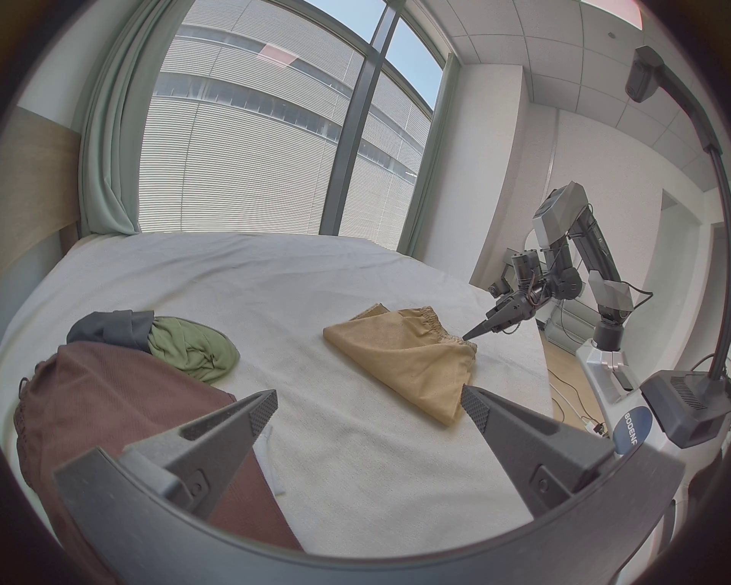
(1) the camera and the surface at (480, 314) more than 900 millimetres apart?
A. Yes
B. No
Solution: B
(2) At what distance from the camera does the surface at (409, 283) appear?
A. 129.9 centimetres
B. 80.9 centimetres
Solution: B
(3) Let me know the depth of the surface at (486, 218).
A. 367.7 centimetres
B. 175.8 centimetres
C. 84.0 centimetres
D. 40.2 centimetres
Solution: B
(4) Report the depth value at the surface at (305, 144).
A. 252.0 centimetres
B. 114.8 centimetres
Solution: B
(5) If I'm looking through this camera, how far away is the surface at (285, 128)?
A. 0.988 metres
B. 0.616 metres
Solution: A
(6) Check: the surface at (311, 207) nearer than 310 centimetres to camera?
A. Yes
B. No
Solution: A
